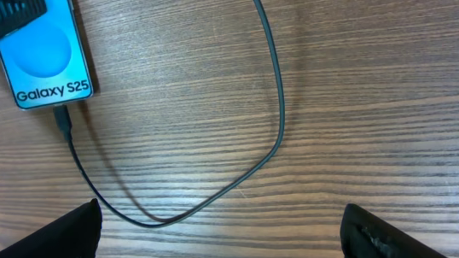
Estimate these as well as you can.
Q1. Would the hand remain short of the phone @ (40,35) following a 0.42 m forward move along its axis?
A1. nope

Q2. Where does the phone @ (40,35) lie vertically with respect to the gripper's line of approach, according to the wrist camera?
A2. Shift 0.034 m up to line up.

Q3. You're trying to reach the phone @ (40,35). Move left or right?
A3. Left!

